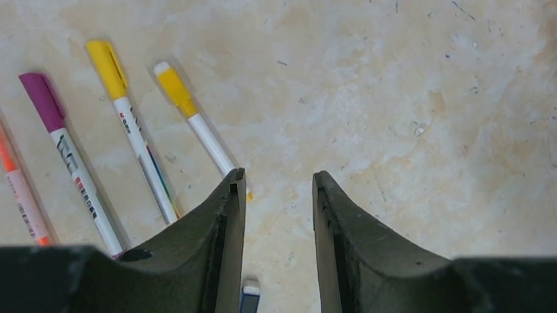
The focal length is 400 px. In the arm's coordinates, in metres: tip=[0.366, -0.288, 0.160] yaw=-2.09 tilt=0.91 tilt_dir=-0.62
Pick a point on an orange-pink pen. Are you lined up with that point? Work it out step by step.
Orange-pink pen: at (11, 177)
Going straight down, the gripper lands at: (257, 164)
Offset right in the picture: about -0.163 m
Offset up in the picture: about -0.008 m
Picture right, in the arm's axes = (cos(yaw), sin(yaw)) = (cos(-2.09), sin(-2.09)) = (-0.496, -0.868)
Picture up, in the arm's axes = (-sin(yaw), cos(yaw)) = (0.868, -0.496)
Move = offset right * picture right + offset up * picture up = -0.163 * (-0.496, -0.868) + (-0.008) * (0.868, -0.496) = (0.074, 0.145) m
Goal = tip + move = (0.366, -0.288) + (0.074, 0.145) = (0.440, -0.143) m
Length of the move = sqrt(0.074^2 + 0.145^2) = 0.163 m
Lined up (within 0.02 m)? 0.163 >= 0.02, so no
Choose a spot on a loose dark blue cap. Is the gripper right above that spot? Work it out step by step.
Loose dark blue cap: at (246, 310)
Going straight down, the gripper lands at: (257, 164)
Offset right in the picture: about -0.009 m
Offset up in the picture: about -0.104 m
Picture right, in the arm's axes = (cos(yaw), sin(yaw)) = (cos(-2.09), sin(-2.09)) = (-0.496, -0.868)
Picture up, in the arm's axes = (-sin(yaw), cos(yaw)) = (0.868, -0.496)
Move = offset right * picture right + offset up * picture up = -0.009 * (-0.496, -0.868) + (-0.104) * (0.868, -0.496) = (-0.086, 0.059) m
Goal = tip + move = (0.366, -0.288) + (-0.086, 0.059) = (0.280, -0.229) m
Length of the move = sqrt((-0.086)^2 + 0.059^2) = 0.104 m
Lined up (within 0.02 m)? 0.104 >= 0.02, so no
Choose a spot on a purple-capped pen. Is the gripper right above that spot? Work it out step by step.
Purple-capped pen: at (46, 100)
Going straight down, the gripper lands at: (257, 164)
Offset right in the picture: about -0.141 m
Offset up in the picture: about 0.043 m
Picture right, in the arm's axes = (cos(yaw), sin(yaw)) = (cos(-2.09), sin(-2.09)) = (-0.496, -0.868)
Picture up, in the arm's axes = (-sin(yaw), cos(yaw)) = (0.868, -0.496)
Move = offset right * picture right + offset up * picture up = -0.141 * (-0.496, -0.868) + 0.043 * (0.868, -0.496) = (0.107, 0.101) m
Goal = tip + move = (0.366, -0.288) + (0.107, 0.101) = (0.473, -0.187) m
Length of the move = sqrt(0.107^2 + 0.101^2) = 0.147 m
Lined up (within 0.02 m)? 0.147 >= 0.02, so no
